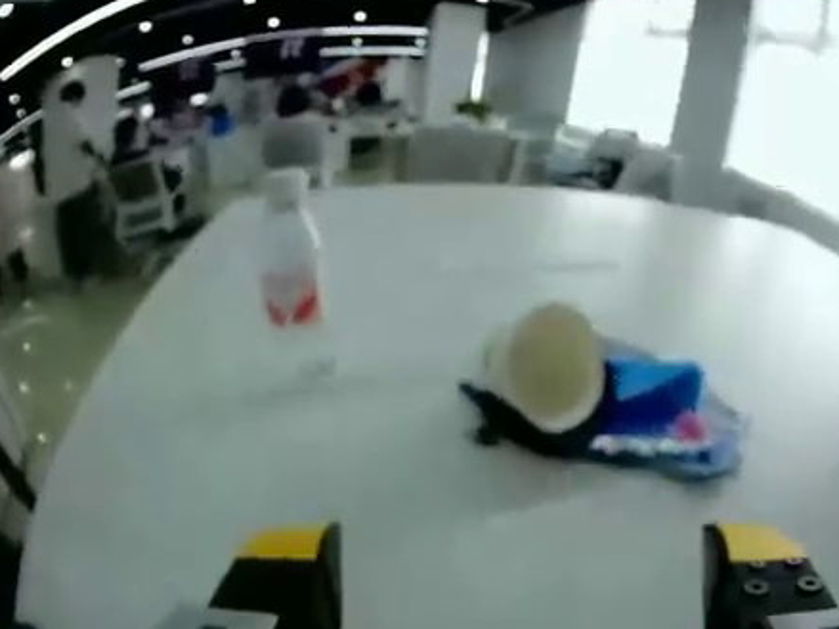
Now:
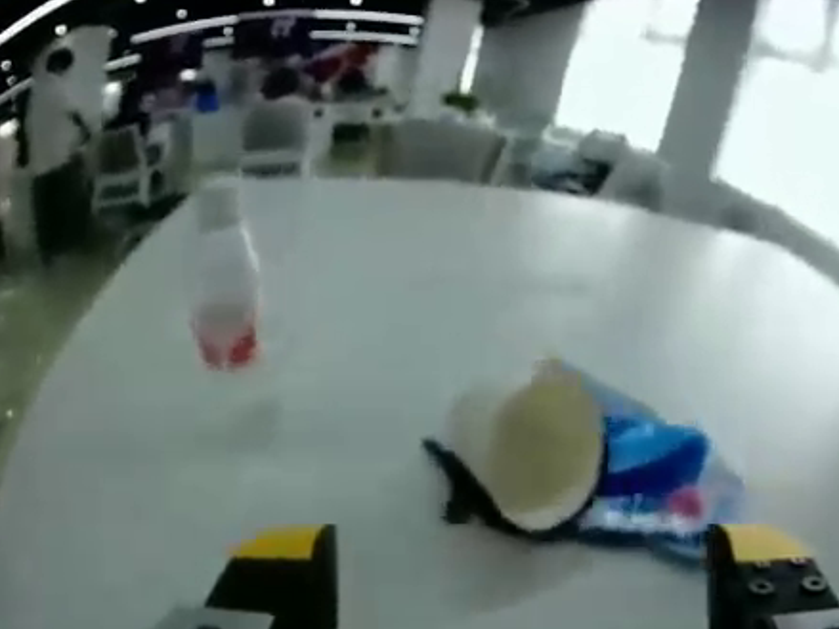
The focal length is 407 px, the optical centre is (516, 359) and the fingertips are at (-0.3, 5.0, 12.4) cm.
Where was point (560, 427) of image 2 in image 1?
[563, 342]
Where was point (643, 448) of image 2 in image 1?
[644, 379]
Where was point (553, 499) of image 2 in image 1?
[565, 406]
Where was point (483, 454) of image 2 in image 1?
[504, 374]
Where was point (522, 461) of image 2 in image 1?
[534, 371]
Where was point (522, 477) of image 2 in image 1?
[536, 386]
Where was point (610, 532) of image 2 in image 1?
[621, 453]
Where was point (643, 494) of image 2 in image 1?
[648, 423]
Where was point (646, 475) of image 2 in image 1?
[649, 402]
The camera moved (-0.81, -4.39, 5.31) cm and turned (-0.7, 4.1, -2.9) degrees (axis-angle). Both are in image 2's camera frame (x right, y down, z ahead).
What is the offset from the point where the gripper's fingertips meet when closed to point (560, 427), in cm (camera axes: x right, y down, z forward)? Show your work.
Same point in image 1: (563, 342)
Lens distortion: small
Without the rotation = (563, 342) rotated by (0.7, -4.1, 2.9) degrees = (535, 339)
Shift in y = 339 − 427 = -88 px
Pixels from centre = 339 − 359 = -20 px
Depth = (focal length × move down − pixels from centre × move ahead) ÷ shift = (407 × (-4.39) − (-20) × 5.31) ÷ (-88) = (-1786.73 − (-106.2)) ÷ (-88) = -1680.53 ÷ (-88) = 19.1 cm
Right of the camera = (x − centre x) × depth ÷ focal length = (560 − 516) × 19.1 ÷ 407 = 2.1 cm
Down from the camera = (y − centre y) × depth ÷ focal length = (427 − 359) × 19.1 ÷ 407 = 3.2 cm
Offset = (right, down, depth) − fingertips = (2.1, 3.2, 19.1) − (-0.3, 5.0, 12.4) = (2.4, -1.8, 6.7) cm
Between the fingers? no
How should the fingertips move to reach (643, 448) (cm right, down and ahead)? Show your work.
Same point in image 1: (644, 379)
Lens distortion: small
Without the rotation = (644, 379) rotated by (0.7, -4.1, 2.9) degrees = (612, 379)
Shift in y = 379 − 448 = -69 px
Pixels from centre = 379 − 359 = 20 px
Depth = (focal length × move down − pixels from centre × move ahead) ÷ shift = (407 × (-4.39) − 20 × 5.31) ÷ (-69) = (-1786.73 − 106.2) ÷ (-69) = -1892.93 ÷ (-69) = 27.4 cm
Right of the camera ≈ 9.0 cm
Down from the camera ≈ 6.3 cm
Offset = (right, down, depth) − fingertips = (9.0, 6.3, 27.4) − (-0.3, 5.0, 12.4) = (9.3, 1.3, 15.0) cm
Between the fingers? no
